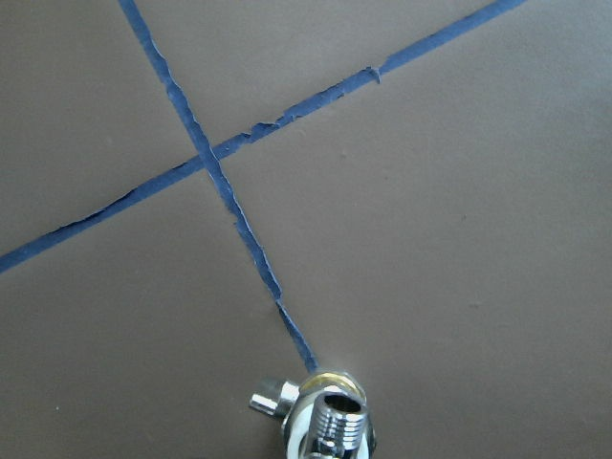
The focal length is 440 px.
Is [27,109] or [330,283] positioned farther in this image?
[27,109]

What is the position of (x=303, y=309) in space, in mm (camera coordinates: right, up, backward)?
(-2, -52, -282)

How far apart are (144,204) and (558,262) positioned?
27.1 cm

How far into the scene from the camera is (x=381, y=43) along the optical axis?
305 mm

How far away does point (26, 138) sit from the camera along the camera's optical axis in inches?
11.90

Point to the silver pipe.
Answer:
[341, 418]

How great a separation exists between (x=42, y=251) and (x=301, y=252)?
171 mm

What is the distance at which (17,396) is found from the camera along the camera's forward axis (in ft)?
0.916

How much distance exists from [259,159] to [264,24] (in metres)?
0.097

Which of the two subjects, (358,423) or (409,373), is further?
(409,373)

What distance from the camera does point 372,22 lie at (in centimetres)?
30.7

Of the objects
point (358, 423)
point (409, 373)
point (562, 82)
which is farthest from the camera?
point (562, 82)

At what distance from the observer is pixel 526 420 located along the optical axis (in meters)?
0.269

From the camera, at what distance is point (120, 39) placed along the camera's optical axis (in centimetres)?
31.0

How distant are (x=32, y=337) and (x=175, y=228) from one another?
0.376 ft

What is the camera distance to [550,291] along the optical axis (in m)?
0.279

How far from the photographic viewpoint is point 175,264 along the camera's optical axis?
28.8 centimetres

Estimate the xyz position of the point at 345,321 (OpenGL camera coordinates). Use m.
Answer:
(0.024, -0.059, -0.280)
